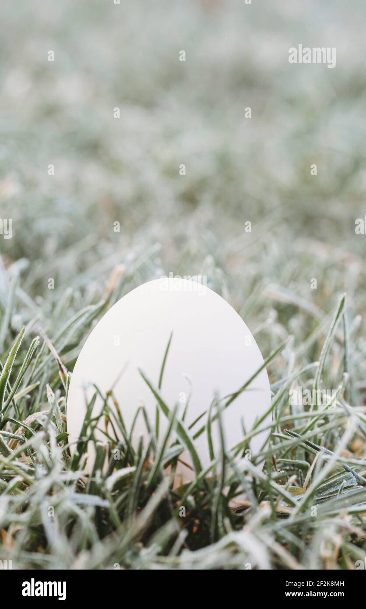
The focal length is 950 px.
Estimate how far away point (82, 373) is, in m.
0.210
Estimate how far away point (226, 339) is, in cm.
20.8
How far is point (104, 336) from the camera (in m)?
0.210
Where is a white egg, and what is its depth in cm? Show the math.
Pixel: (185, 369)
Edge pixels: (79, 354), (266, 376)
Span in pixels = √((266 − 79)² + (376 − 354)²) = 188 px
True span ≈ 4.1 cm
Depth = focal length × true span ÷ span in pixels = 950 × 4.1 ÷ 188 = 20.7 cm
